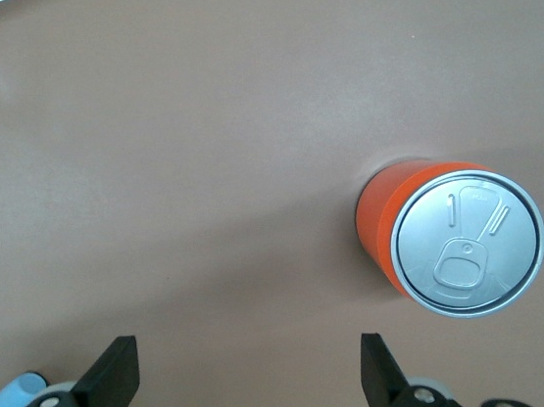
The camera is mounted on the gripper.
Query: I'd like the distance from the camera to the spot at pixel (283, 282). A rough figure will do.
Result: around 646mm
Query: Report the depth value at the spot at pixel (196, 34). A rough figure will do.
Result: around 600mm
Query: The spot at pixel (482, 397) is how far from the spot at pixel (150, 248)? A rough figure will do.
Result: around 628mm
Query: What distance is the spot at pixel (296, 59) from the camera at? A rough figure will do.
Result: around 594mm
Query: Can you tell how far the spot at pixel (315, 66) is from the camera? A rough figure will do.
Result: around 593mm
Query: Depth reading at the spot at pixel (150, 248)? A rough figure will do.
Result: around 653mm
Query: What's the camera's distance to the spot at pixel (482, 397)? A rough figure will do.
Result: around 647mm
